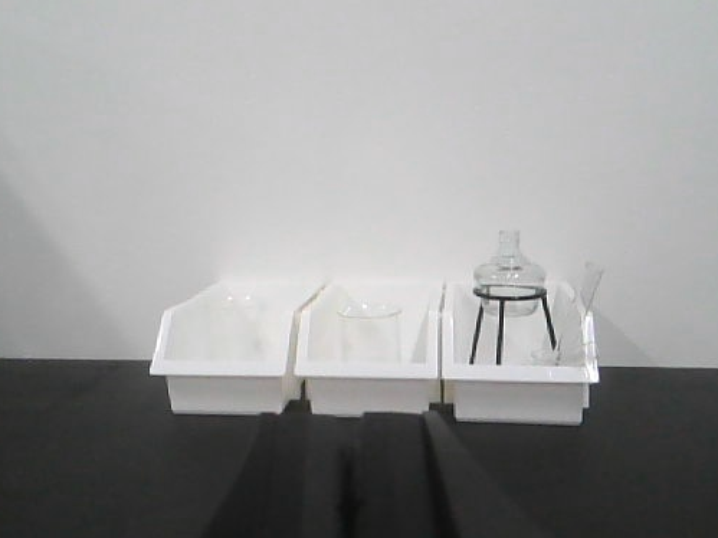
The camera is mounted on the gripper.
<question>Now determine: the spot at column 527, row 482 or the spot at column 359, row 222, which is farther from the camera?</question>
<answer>the spot at column 359, row 222</answer>
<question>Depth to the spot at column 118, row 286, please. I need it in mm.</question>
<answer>1020 millimeters</answer>
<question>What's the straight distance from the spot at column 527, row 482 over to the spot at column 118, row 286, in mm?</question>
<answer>655 millimeters</answer>
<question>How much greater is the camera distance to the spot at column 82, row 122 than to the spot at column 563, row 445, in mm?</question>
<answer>294 millimeters</answer>
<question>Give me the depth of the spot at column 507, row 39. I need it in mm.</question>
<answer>894 millimeters</answer>
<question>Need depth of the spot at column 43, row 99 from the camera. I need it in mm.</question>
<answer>991 millimeters</answer>
